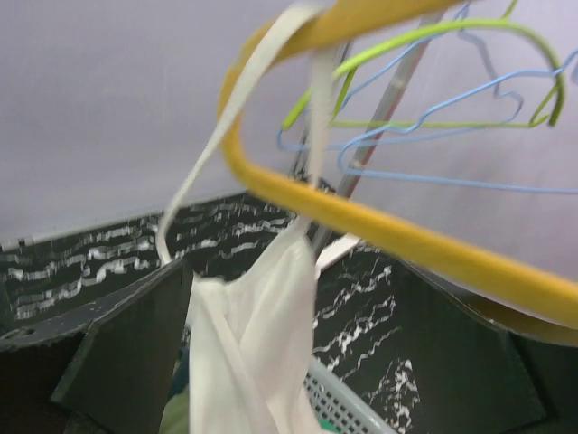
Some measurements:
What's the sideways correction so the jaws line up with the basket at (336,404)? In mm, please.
Right 52 mm.
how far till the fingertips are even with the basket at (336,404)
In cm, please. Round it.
2 cm.
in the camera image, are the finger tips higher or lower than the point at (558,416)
Higher.
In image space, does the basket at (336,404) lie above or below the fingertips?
Below.
